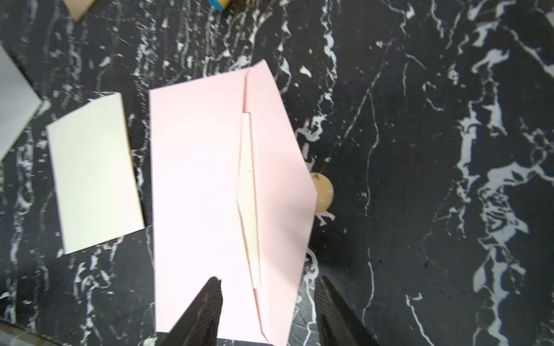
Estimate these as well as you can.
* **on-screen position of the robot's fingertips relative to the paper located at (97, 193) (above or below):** below
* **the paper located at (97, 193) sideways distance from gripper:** 0.19 m left
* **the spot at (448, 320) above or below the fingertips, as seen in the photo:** below
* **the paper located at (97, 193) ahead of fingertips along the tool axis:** 0.12 m
